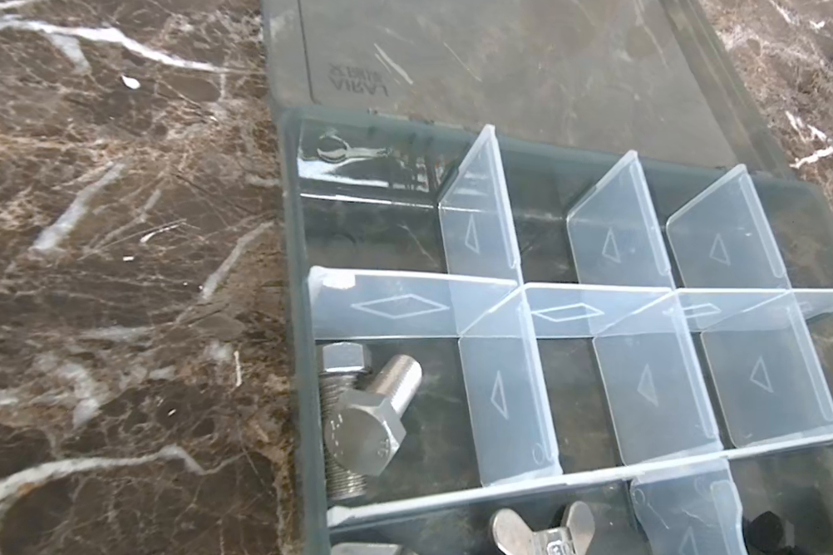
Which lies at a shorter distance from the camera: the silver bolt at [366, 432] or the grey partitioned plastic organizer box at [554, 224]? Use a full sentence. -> Comparing how far the silver bolt at [366, 432] and the grey partitioned plastic organizer box at [554, 224] are from the camera, the nearer is the silver bolt.
